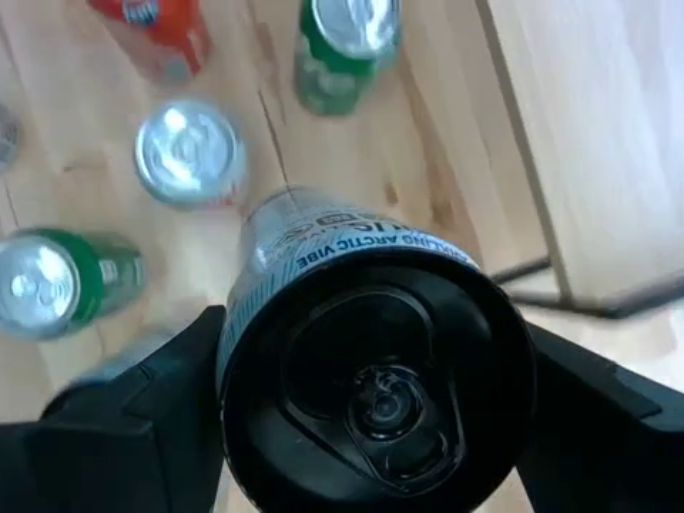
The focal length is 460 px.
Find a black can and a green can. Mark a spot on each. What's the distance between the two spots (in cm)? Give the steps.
Black can: pixel (375, 376), depth ≈ 7.8 cm
Green can: pixel (349, 36), depth ≈ 26.6 cm
Gap in the image plane ≈ 14.5 cm
Depth gap = 26.6 − 7.8 = 18.8 cm
Total distance = √(gap in the image plane² + depth gap²) = √(14.5² + 18.8²) = 23.7 cm
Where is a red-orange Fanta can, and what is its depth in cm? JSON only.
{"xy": [158, 30], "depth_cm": 28.5}
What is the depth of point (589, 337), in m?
0.417
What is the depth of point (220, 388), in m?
0.075
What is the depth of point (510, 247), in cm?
40.8
